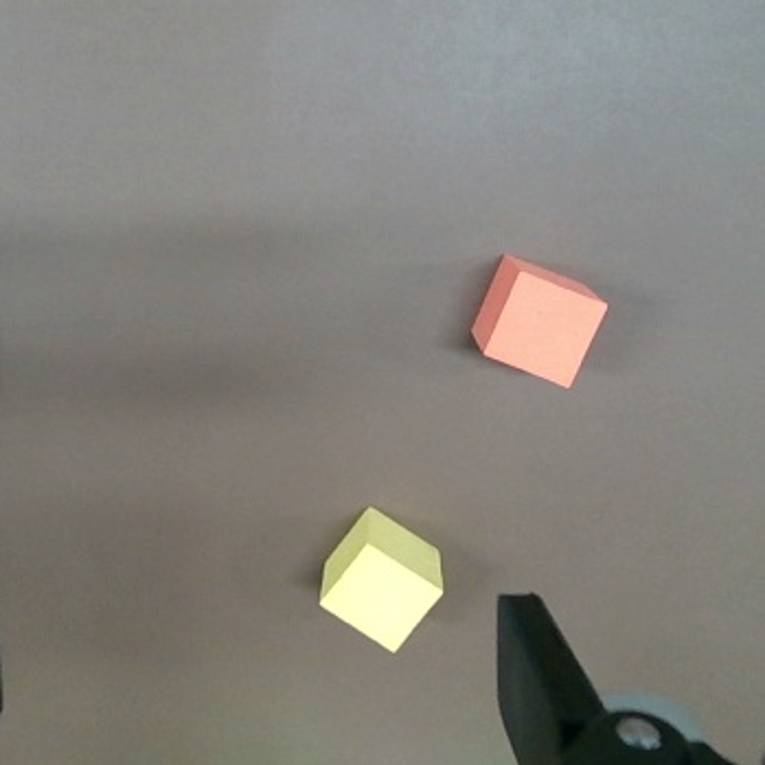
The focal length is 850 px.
Compared with the fingertips, the orange block @ x=535, y=321 sits off to the side by 16 cm right.
Horizontally, the yellow cube @ x=380, y=588 is offset from the gripper to the right.
The gripper's remaining advance to be level with the yellow cube @ x=380, y=588 is 40 cm.
For the fingertips to be even with the orange block @ x=535, y=321, the arm must advance 36 cm.
